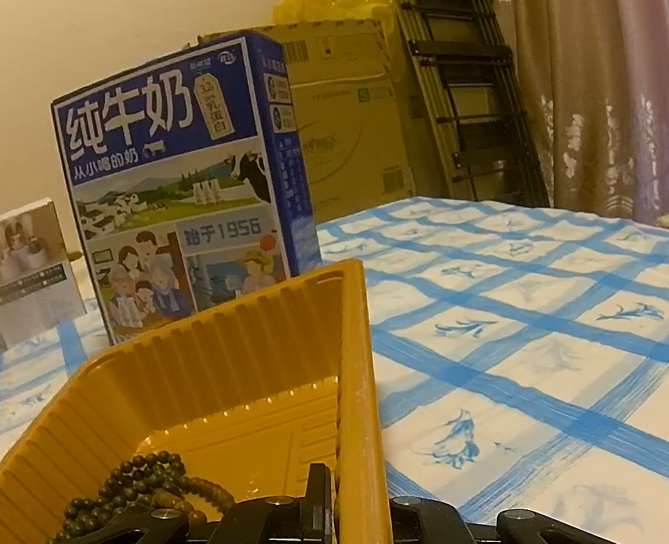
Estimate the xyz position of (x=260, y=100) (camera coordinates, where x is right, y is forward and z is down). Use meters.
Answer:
(-0.060, 0.407, -0.143)

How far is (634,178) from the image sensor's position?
1.38 m

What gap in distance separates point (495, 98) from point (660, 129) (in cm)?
59.7

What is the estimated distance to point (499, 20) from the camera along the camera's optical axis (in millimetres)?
1646

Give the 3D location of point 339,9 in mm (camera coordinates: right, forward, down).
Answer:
(11, 1211, -682)

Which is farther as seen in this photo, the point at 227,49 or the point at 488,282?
the point at 488,282

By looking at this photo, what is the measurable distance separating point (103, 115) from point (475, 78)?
1.45 meters

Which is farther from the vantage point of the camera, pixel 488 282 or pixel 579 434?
pixel 488 282

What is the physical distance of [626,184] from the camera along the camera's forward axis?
1.43 metres

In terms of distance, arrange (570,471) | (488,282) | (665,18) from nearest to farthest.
1. (570,471)
2. (488,282)
3. (665,18)

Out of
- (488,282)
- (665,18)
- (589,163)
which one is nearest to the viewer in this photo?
(488,282)

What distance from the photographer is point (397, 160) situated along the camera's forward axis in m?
1.04

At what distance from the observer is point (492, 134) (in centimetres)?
165.6

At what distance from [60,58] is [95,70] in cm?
10.2

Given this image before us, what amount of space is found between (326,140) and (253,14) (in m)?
0.68

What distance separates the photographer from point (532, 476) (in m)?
0.23

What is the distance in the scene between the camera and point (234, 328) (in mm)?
297

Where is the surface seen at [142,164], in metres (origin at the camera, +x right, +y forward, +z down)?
(-0.173, 0.441, -0.102)

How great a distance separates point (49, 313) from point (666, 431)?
0.72m

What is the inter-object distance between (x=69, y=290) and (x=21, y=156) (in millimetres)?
669

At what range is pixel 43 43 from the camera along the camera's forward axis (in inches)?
42.21

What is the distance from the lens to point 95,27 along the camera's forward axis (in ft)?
3.73

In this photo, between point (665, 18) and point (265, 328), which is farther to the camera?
point (665, 18)
